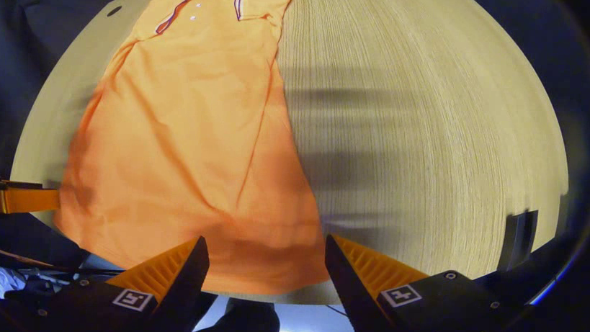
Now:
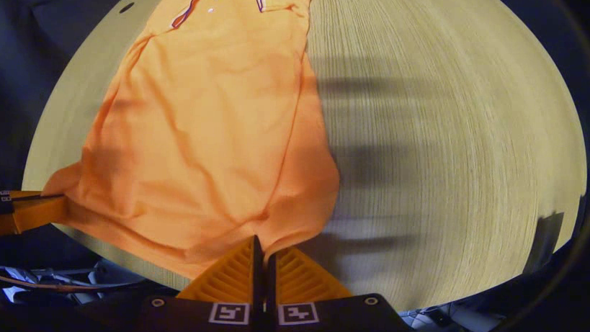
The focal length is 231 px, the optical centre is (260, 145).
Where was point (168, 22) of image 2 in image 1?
[153, 28]
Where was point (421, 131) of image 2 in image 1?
[378, 131]
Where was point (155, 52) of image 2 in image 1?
[139, 56]
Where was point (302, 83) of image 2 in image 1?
[270, 88]
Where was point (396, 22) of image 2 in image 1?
[364, 30]
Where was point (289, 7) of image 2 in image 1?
[264, 16]
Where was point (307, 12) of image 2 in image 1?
[281, 21]
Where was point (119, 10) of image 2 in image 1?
[107, 13]
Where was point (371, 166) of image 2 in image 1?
[328, 162]
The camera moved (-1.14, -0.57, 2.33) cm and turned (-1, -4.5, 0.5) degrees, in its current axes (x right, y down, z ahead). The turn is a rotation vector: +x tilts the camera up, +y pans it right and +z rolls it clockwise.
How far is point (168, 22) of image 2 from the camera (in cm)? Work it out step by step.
Match in image 1: (153, 28)
Lens distortion: too large to triangulate
Depth by eye ≈ 29.6 cm
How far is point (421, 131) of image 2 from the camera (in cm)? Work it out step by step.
Match in image 1: (378, 131)
Lens distortion: too large to triangulate
Depth by eye ≈ 15.7 cm
